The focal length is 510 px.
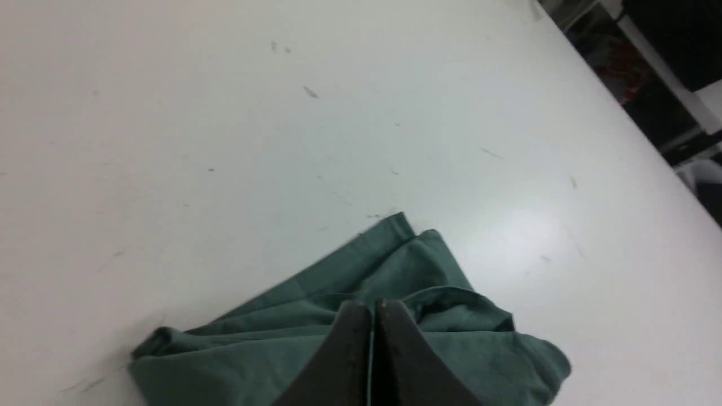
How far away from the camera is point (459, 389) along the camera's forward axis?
0.079m

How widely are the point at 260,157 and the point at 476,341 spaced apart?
284mm

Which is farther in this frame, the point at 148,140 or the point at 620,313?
the point at 620,313

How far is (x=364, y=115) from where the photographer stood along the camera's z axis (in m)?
0.619

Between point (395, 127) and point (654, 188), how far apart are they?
472 mm

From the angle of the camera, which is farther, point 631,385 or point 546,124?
point 546,124

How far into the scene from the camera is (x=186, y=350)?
39.4cm

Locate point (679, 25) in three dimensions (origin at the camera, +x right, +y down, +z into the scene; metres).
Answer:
(0.575, -0.335, 0.927)

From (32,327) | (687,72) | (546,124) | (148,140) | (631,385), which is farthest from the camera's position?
(687,72)

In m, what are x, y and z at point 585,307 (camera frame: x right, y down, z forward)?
(0.278, 0.123, 0.640)

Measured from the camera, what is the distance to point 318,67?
61.8 centimetres

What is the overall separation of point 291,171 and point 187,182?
4.22 inches

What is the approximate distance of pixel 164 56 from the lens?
53.1 cm

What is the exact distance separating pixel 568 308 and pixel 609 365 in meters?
0.080

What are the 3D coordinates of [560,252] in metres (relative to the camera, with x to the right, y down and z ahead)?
(0.257, 0.056, 0.663)

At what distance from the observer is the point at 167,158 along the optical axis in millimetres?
486

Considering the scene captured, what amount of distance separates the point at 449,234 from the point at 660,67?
693 mm

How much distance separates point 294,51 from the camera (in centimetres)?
61.2

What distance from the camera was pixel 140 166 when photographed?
0.472 m

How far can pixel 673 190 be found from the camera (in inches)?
33.27

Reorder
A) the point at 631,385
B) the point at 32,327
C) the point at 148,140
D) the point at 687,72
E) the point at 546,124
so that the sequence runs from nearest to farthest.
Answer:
the point at 32,327 < the point at 148,140 < the point at 631,385 < the point at 546,124 < the point at 687,72

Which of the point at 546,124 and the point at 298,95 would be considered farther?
the point at 546,124

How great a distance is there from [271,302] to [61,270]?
171 millimetres
